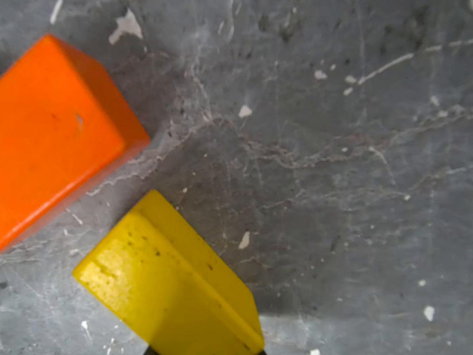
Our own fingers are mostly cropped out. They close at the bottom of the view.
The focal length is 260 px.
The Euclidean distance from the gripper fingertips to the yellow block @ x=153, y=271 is 4 centimetres.
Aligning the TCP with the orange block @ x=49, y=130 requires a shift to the left.
